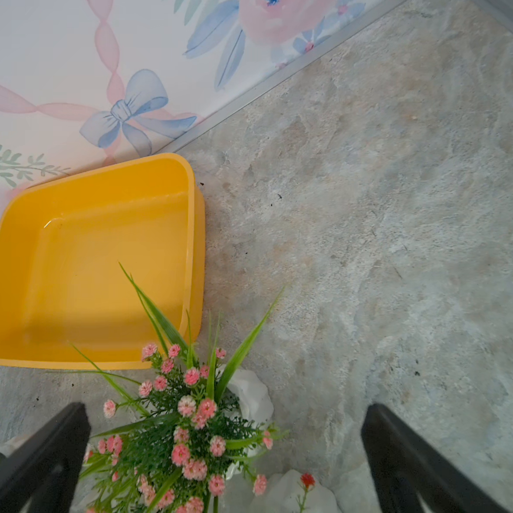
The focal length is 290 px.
Q: A caption banner slides in from one edge of the photo. From which edge, bottom or top, must it come to cover the pink potted gypsophila @ (159,465) before the long leaf @ (225,376)?
Options: top | bottom
A: bottom
Q: If you read the image row by row starting at the top edge, which of the pink potted gypsophila @ (159,465) or the long leaf @ (225,376) comes up first?
Options: the pink potted gypsophila | the long leaf
A: the long leaf
Q: In a per-half count of items, which half's total, left or right, does the yellow box @ (124,213) not add to?
Options: left | right
A: right
